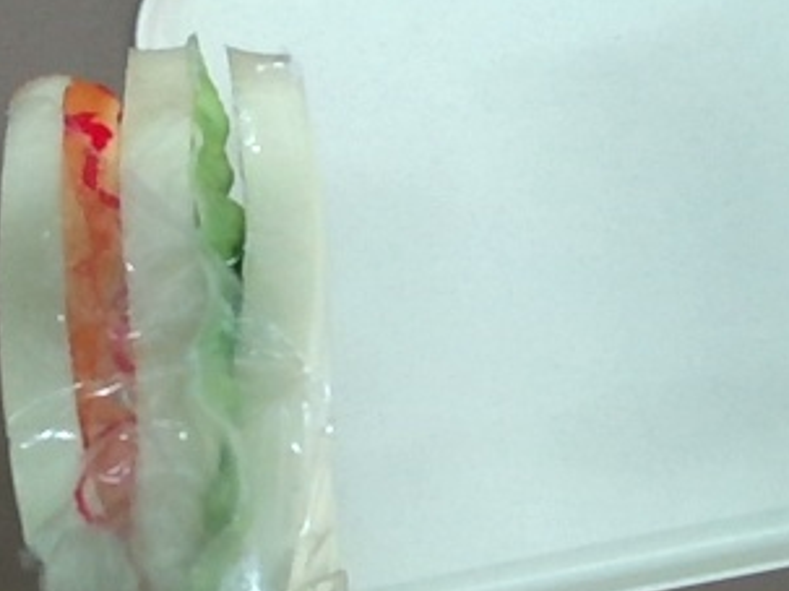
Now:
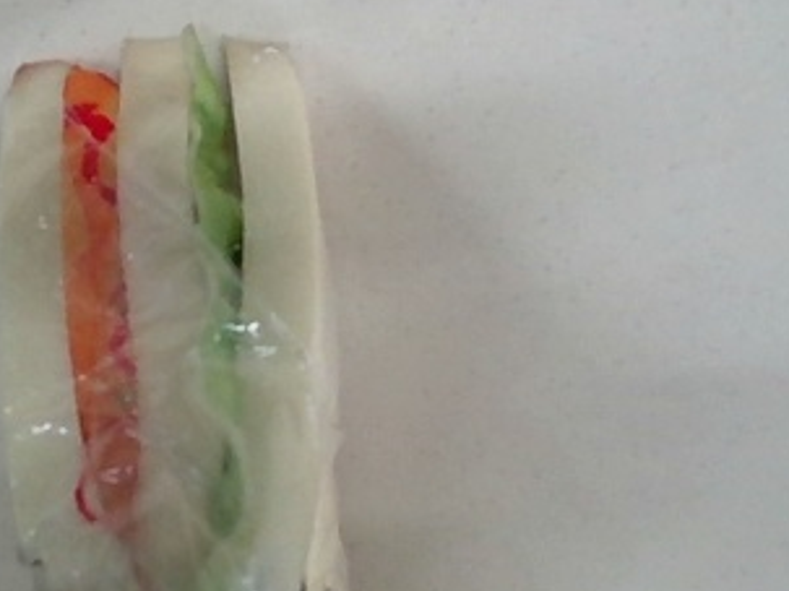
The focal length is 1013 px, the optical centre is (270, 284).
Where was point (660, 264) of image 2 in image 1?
[722, 252]
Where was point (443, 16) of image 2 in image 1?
[616, 128]
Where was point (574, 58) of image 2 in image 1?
[680, 148]
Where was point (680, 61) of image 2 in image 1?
[733, 149]
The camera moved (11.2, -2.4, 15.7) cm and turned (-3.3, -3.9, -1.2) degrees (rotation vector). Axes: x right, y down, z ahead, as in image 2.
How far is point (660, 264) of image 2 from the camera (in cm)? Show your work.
Same point in image 1: (722, 252)
Lens distortion: small
With the camera's turn undone = (722, 252) rotated by (3.3, 3.9, 1.2) degrees = (810, 202)
Disparity in x = 810 − 660 = 150 px
Pixels from centre = 810 − 270 = 540 px
Depth = (focal length × move right − pixels from centre × move ahead) ÷ disparity = (1013 × 11.2 − 540 × 15.7) ÷ 150 = (11345.6 − 8478) ÷ 150 = 2867.6 ÷ 150 = 19.1 cm
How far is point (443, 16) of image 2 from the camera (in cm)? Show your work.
Same point in image 1: (616, 128)
Lens distortion: small
With the camera's turn undone = (616, 128) rotated by (3.3, 3.9, 1.2) degrees = (703, 71)
Disparity in x = 703 − 443 = 260 px
Pixels from centre = 703 − 270 = 433 px
Depth = (focal length × move right − pixels from centre × move ahead) ÷ disparity = (1013 × 11.2 − 433 × 15.7) ÷ 260 = (11345.6 − 6798.1) ÷ 260 = 4547.5 ÷ 260 = 17.5 cm
